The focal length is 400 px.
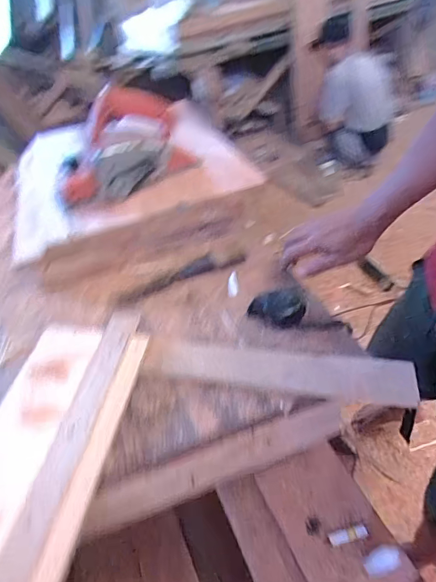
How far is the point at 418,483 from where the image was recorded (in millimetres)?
1274

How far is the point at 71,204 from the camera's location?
0.723 meters

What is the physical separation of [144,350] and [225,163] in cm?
45.6

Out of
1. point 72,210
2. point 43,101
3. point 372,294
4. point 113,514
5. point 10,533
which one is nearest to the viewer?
point 10,533

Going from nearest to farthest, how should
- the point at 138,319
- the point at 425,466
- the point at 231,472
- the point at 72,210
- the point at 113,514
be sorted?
1. the point at 113,514
2. the point at 231,472
3. the point at 138,319
4. the point at 72,210
5. the point at 425,466

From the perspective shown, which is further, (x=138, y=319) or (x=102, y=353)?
(x=138, y=319)

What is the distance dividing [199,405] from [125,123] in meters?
0.526

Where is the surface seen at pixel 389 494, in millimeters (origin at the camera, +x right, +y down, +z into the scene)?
(533, 638, 1263)

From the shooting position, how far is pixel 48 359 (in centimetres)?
54.5

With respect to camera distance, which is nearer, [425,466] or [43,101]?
[425,466]

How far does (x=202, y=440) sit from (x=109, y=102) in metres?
0.548

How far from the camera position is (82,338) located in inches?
22.44

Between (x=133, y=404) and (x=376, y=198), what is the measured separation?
1.369 feet

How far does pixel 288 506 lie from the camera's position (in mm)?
552

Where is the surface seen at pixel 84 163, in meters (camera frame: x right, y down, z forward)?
(-0.236, -0.222, 0.704)

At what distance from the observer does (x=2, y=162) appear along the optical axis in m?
1.891

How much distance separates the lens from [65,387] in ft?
1.638

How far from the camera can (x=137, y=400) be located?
1.635 ft

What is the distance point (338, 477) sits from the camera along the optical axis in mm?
568

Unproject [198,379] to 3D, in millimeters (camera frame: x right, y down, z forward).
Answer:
(-26, 116, 517)

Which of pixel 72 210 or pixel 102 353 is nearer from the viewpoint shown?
pixel 102 353

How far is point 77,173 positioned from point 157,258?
0.672ft

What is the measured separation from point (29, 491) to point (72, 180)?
1.669ft
